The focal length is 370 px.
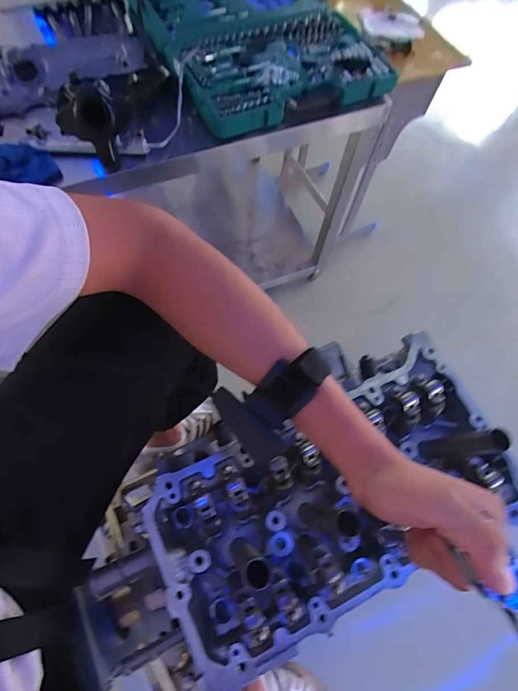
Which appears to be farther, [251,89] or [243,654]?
[251,89]

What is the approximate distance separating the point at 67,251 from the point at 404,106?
4.525 feet

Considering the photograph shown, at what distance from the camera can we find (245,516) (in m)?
0.404

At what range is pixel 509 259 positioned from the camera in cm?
189.0

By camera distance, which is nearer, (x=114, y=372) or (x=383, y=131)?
(x=114, y=372)

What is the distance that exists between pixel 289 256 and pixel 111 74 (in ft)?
3.007

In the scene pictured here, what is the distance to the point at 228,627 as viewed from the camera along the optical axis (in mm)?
356

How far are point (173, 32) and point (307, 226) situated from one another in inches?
36.79

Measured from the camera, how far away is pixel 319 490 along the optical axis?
0.430 m

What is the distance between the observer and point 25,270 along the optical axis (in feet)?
0.725

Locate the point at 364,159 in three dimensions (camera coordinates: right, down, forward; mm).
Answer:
(365, -638, 1402)

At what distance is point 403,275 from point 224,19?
1229mm

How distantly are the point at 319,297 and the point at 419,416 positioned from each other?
60.58 inches

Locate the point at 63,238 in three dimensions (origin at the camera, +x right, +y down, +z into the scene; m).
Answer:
(-0.123, -0.065, 0.236)

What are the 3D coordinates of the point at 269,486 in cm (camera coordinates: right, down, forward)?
(1.2, 17.2, 43.3)

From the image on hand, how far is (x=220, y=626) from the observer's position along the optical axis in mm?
353

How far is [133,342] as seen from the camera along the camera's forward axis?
401 mm

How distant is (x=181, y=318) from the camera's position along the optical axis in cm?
29.7

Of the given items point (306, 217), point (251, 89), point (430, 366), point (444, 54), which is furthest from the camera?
point (306, 217)

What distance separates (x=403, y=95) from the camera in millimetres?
1228

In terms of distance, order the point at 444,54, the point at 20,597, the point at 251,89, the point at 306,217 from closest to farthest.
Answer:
the point at 20,597, the point at 251,89, the point at 444,54, the point at 306,217

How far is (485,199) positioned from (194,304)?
7.032 feet

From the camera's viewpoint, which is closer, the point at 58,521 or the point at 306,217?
the point at 58,521
